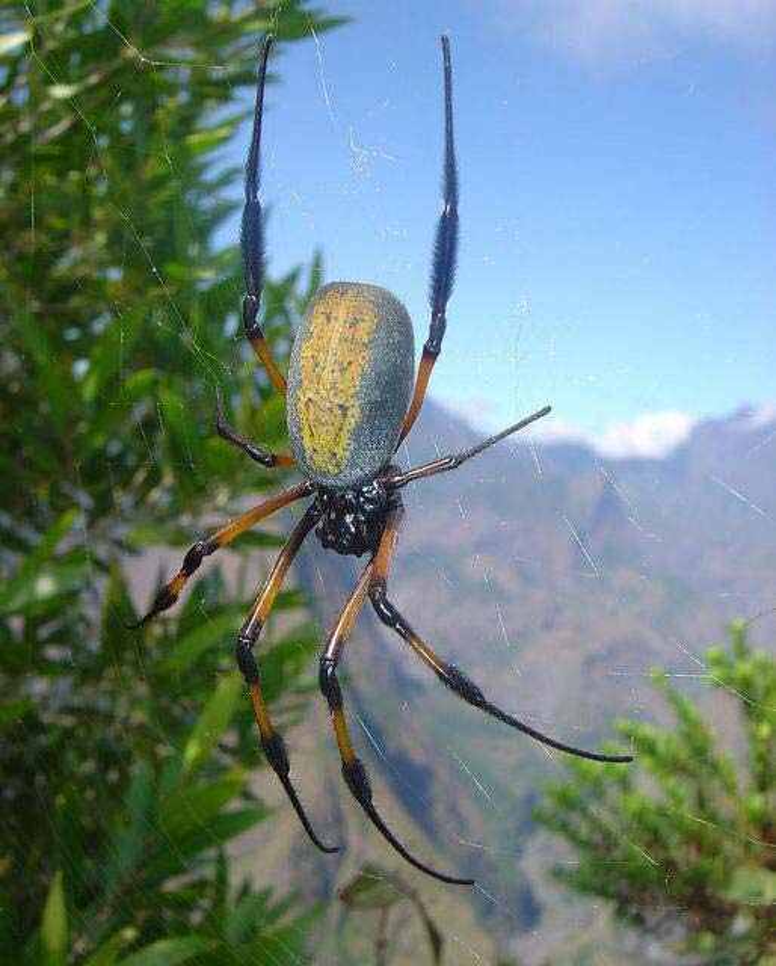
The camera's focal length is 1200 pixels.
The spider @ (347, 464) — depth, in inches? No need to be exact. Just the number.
6
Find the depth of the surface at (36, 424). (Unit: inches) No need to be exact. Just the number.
9
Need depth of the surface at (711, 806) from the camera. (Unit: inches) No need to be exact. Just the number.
6
